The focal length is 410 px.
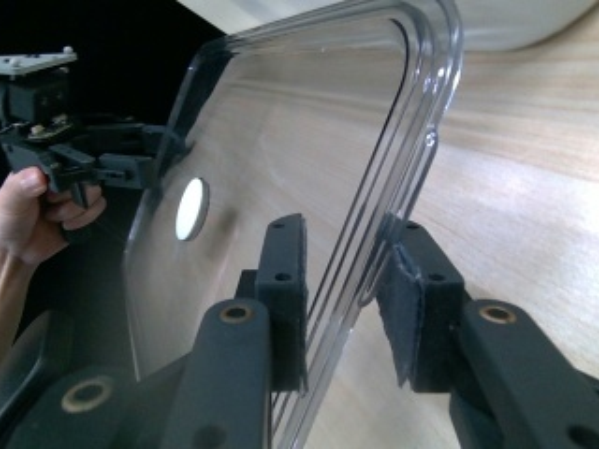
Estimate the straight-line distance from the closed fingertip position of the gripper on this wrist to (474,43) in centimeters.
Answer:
8.0

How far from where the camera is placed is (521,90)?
117mm

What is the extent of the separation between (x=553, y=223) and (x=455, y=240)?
25mm

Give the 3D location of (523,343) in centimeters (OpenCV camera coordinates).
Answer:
(3.4, 1.8, 6.0)

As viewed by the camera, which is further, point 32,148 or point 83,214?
point 83,214

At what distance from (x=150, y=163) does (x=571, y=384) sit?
302 millimetres

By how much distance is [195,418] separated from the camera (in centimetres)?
4.9

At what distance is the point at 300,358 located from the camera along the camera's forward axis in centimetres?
7.8

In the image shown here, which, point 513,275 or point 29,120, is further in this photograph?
point 29,120

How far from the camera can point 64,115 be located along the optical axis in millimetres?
355

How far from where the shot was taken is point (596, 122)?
0.097 meters

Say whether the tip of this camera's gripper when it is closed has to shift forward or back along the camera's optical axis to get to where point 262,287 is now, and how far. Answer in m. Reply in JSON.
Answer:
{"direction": "back", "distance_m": 0.038}

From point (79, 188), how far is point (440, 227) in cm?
29.7

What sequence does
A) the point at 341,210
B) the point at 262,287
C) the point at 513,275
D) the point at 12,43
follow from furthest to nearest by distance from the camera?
the point at 12,43 > the point at 341,210 > the point at 513,275 > the point at 262,287

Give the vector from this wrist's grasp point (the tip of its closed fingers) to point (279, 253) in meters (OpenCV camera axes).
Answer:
(-0.015, -0.002, -0.027)

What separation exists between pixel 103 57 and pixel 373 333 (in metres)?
1.030

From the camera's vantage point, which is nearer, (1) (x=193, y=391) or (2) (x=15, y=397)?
(1) (x=193, y=391)

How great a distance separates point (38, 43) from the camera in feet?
2.861

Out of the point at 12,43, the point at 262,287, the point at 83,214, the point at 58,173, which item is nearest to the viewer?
the point at 262,287

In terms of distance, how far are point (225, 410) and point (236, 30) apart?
11.80 inches

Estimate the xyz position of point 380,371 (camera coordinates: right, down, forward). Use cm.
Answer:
(2.3, 4.2, 11.5)

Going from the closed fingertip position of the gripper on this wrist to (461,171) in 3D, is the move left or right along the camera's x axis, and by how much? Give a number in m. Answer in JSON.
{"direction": "right", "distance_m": 0.038}

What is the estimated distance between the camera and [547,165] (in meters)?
0.102

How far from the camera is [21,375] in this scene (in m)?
0.266

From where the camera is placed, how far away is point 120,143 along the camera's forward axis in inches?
14.13

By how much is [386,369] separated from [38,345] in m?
0.263

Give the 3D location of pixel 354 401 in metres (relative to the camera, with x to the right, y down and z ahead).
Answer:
(0.016, 0.051, 0.117)
